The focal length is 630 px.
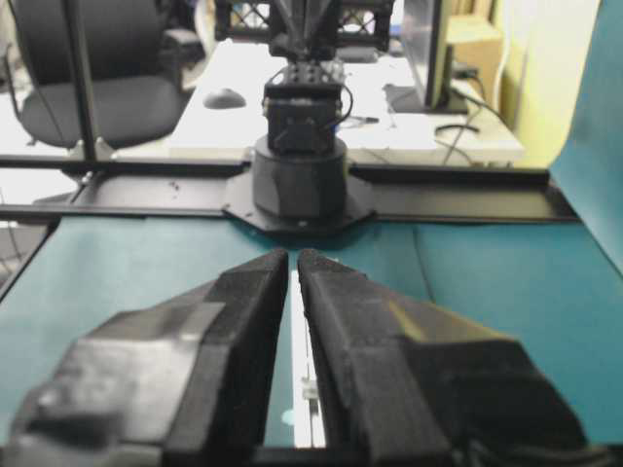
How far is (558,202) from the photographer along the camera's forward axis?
2.775 ft

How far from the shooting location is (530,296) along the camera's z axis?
656mm

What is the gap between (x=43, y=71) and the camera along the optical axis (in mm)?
2155

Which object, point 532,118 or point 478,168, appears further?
point 532,118

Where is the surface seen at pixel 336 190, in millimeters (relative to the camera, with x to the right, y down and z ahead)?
(33, -60, 718)

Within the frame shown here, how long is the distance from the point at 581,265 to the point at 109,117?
1656 mm

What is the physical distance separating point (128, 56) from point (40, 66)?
29.6 centimetres

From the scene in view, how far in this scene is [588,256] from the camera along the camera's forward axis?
730 millimetres

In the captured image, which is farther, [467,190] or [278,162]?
[467,190]

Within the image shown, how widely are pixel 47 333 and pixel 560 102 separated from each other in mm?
1662

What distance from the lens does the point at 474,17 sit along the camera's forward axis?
93.36 inches

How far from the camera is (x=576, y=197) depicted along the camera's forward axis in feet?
2.626

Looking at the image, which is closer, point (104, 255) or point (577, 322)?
point (577, 322)

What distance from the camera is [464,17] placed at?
2.362 metres

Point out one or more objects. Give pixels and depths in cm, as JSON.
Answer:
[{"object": "rail", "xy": [304, 410], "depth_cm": 50.4}]

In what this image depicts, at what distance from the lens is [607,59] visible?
666 mm

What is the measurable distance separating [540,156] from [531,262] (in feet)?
4.517

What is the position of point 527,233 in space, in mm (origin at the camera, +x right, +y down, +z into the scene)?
(268, -11, 771)
